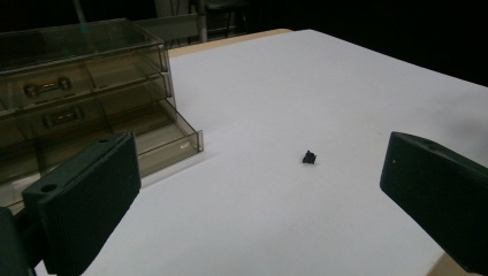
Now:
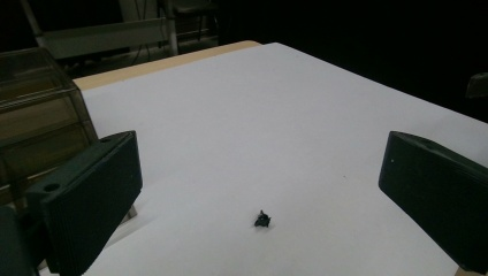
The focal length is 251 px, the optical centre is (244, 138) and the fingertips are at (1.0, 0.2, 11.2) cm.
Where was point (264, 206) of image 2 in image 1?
[309, 148]
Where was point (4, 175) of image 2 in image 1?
[96, 112]
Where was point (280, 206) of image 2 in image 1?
[323, 150]
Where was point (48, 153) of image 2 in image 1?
[135, 97]
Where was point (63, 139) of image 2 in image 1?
[148, 86]
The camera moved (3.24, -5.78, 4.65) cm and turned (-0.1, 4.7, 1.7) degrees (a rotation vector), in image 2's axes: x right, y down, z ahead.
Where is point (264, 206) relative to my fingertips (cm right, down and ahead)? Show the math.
In image 1: (309, 148)
Lens distortion: small
Corrected for the turn = (309, 148) rotated by (0.1, -4.7, -1.7) degrees = (288, 146)
Disparity in y = 146 - 206 = -60 px
Pixels from centre = 146 - 138 = 8 px
Depth = (focal length · move down - pixels from centre · move ahead) / disparity = (251 · (-5.78) - 8 · 4.65) / (-60) = (-1450.78 - 37.2) / (-60) = -1487.98 / (-60) = 24.8 cm
Right of the camera = (x - centre x) · depth / focal length = (264 - 244) · 24.8 / 251 = 2.0 cm
Down from the camera = (y - centre y) · depth / focal length = (206 - 138) · 24.8 / 251 = 6.7 cm
From the fingertips = (right, down, depth) - fingertips = (2.0, 6.7, 24.8) - (1.0, 0.2, 11.2) = (1.0, 6.5, 13.6) cm
Between the fingers? no
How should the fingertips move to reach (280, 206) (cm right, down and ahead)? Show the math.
In image 1: (323, 150)
Lens distortion: small
Corrected for the turn = (323, 150) rotated by (0.1, -4.7, -1.7) degrees = (301, 147)
Disparity in y = 147 - 206 = -59 px
Pixels from centre = 147 - 138 = 9 px
Depth = (focal length · move down - pixels from centre · move ahead) / disparity = (251 · (-5.78) - 9 · 4.65) / (-59) = (-1450.78 - 41.85) / (-59) = -1492.63 / (-59) = 25.3 cm
Right of the camera = (x - centre x) · depth / focal length = (280 - 244) · 25.3 / 251 = 3.6 cm
Down from the camera = (y - centre y) · depth / focal length = (206 - 138) · 25.3 / 251 = 6.9 cm
From the fingertips = (right, down, depth) - fingertips = (3.6, 6.9, 25.3) - (1.0, 0.2, 11.2) = (2.6, 6.7, 14.1) cm
Between the fingers? no
